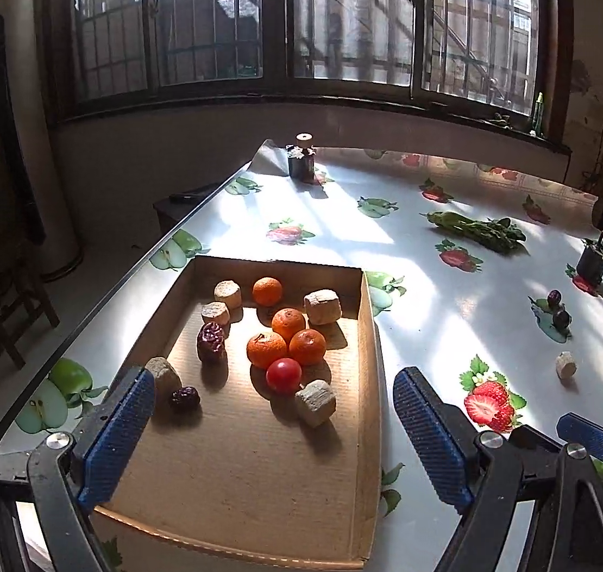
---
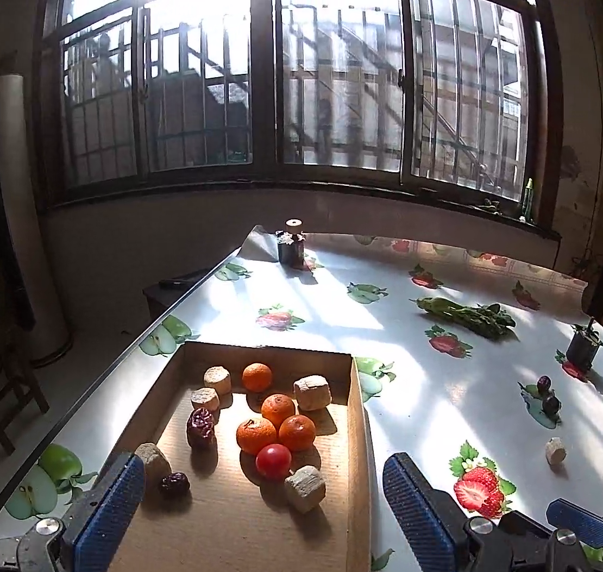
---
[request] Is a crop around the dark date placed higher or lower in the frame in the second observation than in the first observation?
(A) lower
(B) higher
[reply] A
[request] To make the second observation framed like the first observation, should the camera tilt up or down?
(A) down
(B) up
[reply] A
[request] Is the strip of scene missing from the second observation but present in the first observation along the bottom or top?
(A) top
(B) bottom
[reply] B
